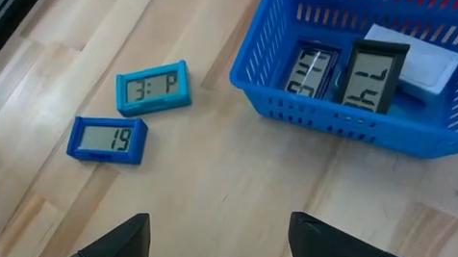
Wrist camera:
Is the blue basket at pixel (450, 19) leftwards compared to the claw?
no
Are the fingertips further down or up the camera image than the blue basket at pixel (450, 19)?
down
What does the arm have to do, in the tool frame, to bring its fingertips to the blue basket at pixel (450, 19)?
right 16.6 cm, up 8.1 cm, forward 13.8 cm
